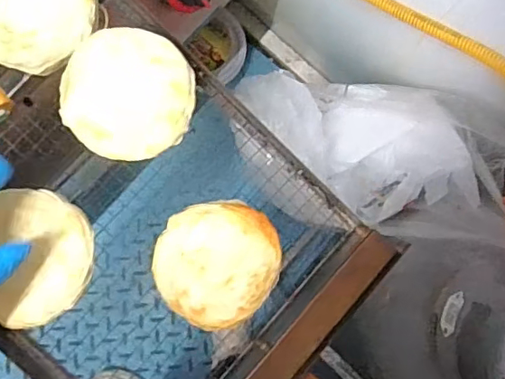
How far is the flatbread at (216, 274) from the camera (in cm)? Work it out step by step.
Edges: (151, 264), (282, 264)
Actual size ≈ 11.4 cm
Size in pixels = 282 − 151 = 131 px
Focal length ≈ 530 px
Distance from the camera = focal length × actual size / size in pixels = 530 × 11.4 / 131 = 46.1 cm
